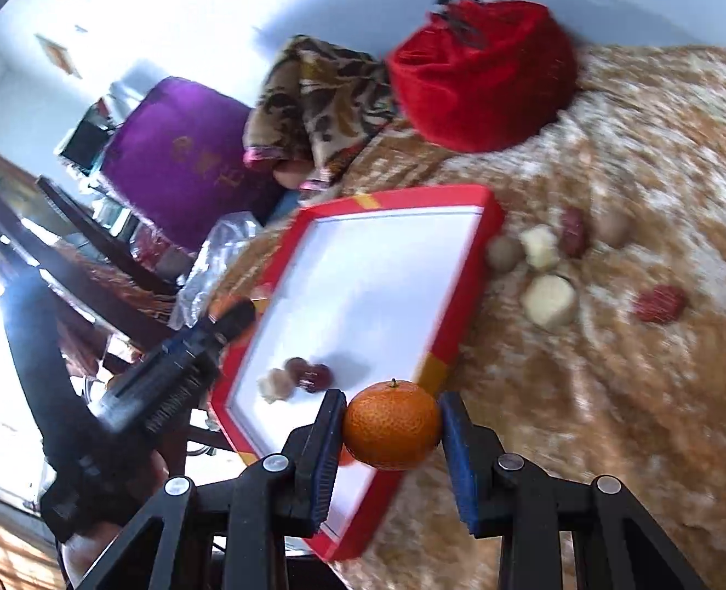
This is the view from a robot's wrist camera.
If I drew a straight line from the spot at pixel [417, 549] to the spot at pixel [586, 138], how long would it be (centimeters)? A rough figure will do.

approx 27 cm

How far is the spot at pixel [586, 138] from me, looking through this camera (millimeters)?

It's 169 mm away.

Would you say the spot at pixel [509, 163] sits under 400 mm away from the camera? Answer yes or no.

yes

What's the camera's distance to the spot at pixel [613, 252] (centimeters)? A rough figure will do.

The camera is 15 cm from the spot at pixel [613, 252].

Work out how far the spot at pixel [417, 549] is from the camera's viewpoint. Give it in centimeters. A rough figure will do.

Approximately 15 cm.

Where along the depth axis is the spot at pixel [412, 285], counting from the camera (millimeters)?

Approximately 245 mm.

